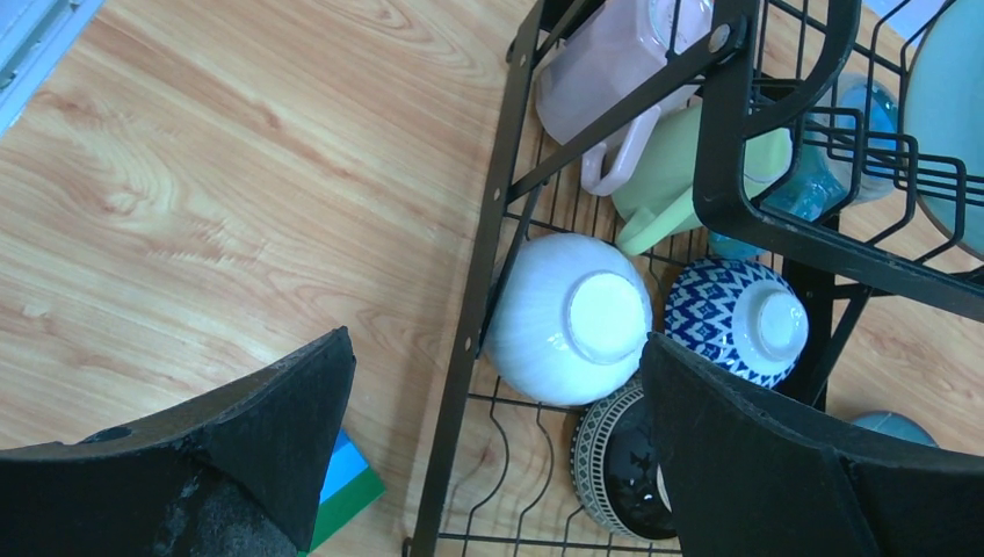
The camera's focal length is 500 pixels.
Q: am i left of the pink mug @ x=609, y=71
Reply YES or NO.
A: YES
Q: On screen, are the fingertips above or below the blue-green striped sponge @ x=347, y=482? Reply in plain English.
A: The fingertips appear above the blue-green striped sponge @ x=347, y=482 in the photo.
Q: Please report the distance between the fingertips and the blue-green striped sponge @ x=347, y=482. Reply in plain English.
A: 19.7 centimeters away.
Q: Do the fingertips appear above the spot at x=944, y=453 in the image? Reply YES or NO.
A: YES.
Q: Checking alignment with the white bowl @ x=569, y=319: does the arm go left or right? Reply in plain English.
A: Easy: right.
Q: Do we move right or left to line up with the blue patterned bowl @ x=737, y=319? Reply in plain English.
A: Right!
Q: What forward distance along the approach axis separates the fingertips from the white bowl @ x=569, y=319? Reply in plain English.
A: 8.4 centimeters more.
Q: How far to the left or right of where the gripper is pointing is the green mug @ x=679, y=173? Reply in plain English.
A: Maybe 11.5 centimeters to the right.
